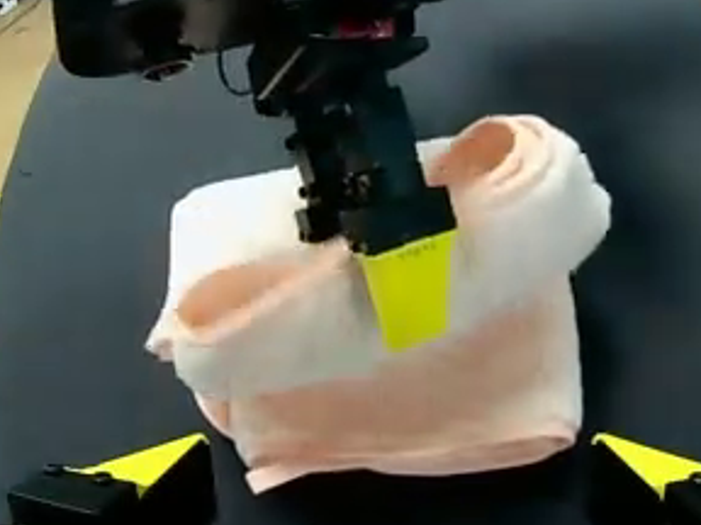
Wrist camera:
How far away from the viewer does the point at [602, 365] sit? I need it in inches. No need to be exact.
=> around 10in
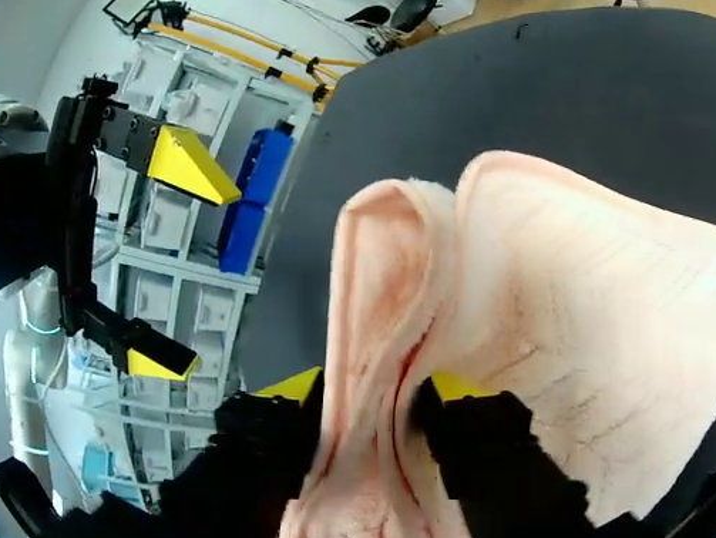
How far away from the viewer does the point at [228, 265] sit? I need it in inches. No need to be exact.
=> around 66in
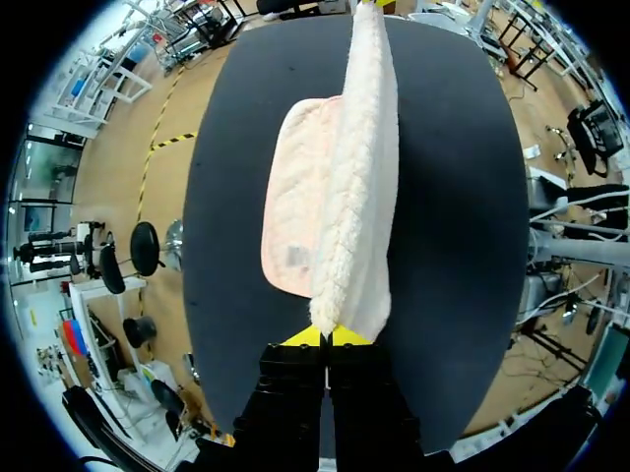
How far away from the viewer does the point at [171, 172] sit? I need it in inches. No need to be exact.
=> around 44in
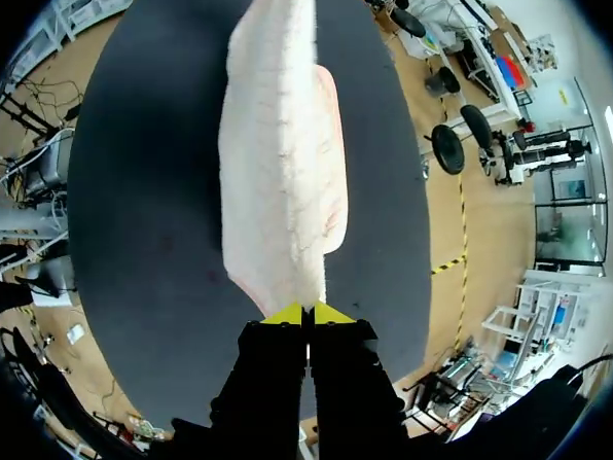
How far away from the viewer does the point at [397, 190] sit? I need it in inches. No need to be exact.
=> around 14in
